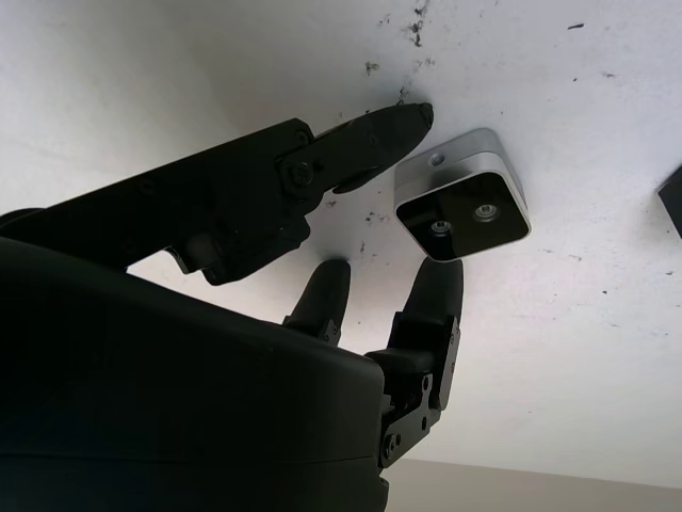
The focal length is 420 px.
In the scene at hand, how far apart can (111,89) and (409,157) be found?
11.7 centimetres

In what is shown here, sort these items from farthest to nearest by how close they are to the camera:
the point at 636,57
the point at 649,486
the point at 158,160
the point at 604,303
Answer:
the point at 649,486, the point at 604,303, the point at 158,160, the point at 636,57

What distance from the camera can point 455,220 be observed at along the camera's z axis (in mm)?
164

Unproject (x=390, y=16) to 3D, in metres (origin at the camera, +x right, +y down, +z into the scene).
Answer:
(0.013, -0.075, 0.130)

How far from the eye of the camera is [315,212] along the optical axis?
20.2 centimetres

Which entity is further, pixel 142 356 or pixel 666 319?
pixel 666 319

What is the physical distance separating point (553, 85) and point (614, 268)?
0.377 feet

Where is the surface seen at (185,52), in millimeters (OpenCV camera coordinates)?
(-56, -70, 142)

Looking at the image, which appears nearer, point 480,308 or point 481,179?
point 481,179

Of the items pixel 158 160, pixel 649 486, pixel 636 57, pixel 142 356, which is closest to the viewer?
pixel 142 356

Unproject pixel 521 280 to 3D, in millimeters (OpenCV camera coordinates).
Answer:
(94, 12, 228)

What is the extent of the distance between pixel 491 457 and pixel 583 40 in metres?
0.565

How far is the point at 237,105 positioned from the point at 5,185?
0.133 m

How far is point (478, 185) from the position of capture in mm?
148

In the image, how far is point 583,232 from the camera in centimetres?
19.2

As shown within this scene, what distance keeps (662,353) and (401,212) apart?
0.796ft

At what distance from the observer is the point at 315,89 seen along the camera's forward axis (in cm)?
15.1

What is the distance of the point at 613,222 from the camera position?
0.611 ft

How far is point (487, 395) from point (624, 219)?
0.245 metres

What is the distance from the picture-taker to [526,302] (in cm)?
24.6

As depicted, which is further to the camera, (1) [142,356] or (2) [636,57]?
(2) [636,57]

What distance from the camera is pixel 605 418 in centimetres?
40.3

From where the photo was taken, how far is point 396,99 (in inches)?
5.97
